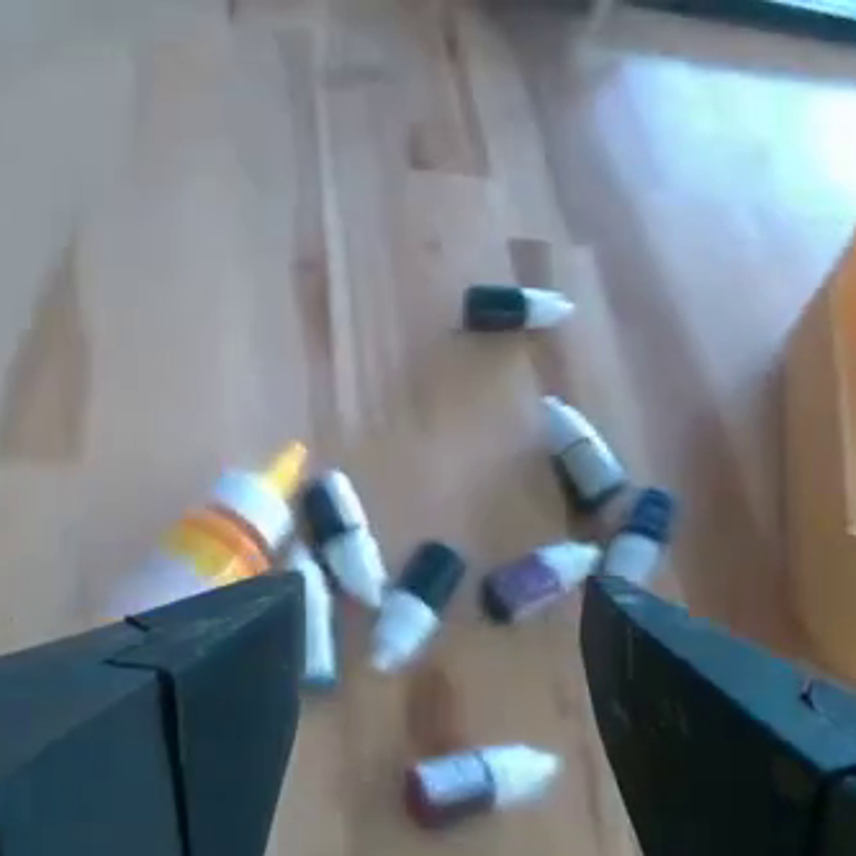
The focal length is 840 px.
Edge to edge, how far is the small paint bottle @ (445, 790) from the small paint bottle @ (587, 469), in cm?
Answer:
about 9.8 centimeters
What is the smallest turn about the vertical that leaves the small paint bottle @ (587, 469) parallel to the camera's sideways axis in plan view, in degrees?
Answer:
about 60°
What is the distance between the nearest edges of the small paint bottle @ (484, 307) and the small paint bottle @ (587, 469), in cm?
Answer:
about 4.1 centimeters
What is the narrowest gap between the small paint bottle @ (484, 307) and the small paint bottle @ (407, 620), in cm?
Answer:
about 11.3 centimeters
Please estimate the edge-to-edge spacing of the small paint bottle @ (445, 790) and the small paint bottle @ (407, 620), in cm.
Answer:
about 3.1 centimeters
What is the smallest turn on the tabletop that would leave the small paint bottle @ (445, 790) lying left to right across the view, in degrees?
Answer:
about 15°
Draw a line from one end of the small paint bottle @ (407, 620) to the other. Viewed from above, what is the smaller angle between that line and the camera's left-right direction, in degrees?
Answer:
about 65°
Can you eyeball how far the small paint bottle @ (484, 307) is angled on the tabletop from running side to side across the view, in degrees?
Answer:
about 9°
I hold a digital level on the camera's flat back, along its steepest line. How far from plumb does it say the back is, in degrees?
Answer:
about 54°
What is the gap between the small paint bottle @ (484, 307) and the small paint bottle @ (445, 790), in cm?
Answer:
about 17.5 centimeters
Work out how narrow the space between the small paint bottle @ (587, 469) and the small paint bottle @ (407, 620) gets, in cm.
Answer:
about 6.4 centimeters
